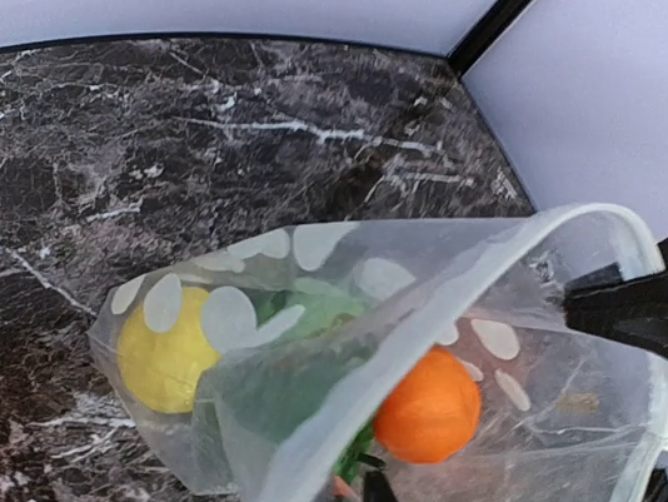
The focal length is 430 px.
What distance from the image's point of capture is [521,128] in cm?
60.3

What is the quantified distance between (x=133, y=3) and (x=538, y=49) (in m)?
0.545

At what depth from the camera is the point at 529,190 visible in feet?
2.007

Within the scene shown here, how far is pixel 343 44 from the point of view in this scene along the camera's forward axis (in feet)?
1.690

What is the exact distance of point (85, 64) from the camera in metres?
0.335

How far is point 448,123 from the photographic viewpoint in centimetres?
52.2

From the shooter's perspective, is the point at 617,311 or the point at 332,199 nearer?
the point at 617,311

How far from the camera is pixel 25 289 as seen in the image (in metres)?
0.241

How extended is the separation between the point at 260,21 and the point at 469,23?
334 millimetres

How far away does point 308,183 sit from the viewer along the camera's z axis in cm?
38.1

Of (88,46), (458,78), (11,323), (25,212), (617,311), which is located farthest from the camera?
(458,78)

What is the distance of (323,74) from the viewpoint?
0.460m

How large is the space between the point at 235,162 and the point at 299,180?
59mm

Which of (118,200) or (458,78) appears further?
(458,78)

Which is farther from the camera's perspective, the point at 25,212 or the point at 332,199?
the point at 332,199

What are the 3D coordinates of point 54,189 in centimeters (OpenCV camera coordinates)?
(-21.3, -4.8, 27.8)

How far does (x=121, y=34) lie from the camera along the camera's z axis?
0.386m

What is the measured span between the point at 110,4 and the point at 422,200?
1.268 ft

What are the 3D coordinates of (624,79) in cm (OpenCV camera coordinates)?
(38.3, -22.9, 44.6)

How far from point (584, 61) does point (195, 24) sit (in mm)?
510

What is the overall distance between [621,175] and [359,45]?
39.5 cm

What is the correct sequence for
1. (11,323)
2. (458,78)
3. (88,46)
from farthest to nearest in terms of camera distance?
(458,78), (88,46), (11,323)

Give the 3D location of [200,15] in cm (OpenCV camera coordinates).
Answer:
(-14.9, -26.2, 41.5)
